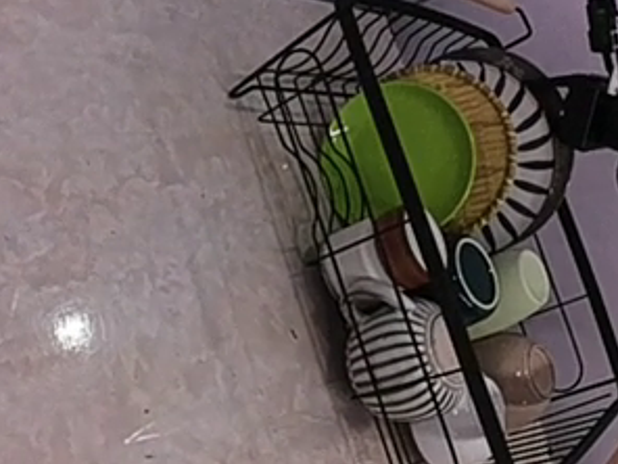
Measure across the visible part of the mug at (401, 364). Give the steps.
Actual size: about 11.5 cm
Edges: (377, 281), (417, 418)
Size in the image = sqrt((417 - 377)^2 + (418 - 281)^2) = 143 px
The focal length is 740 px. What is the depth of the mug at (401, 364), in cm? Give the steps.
Distance = focal length * actual size / size in the image = 740 * 11.5 / 143 = 59.5 cm
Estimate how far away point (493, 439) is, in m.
0.493
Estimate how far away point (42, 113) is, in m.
0.497
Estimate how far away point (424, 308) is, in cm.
58.9
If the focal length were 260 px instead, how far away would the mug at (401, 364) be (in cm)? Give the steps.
Distance = focal length * actual size / size in the image = 260 * 11.5 / 143 = 20.9 cm
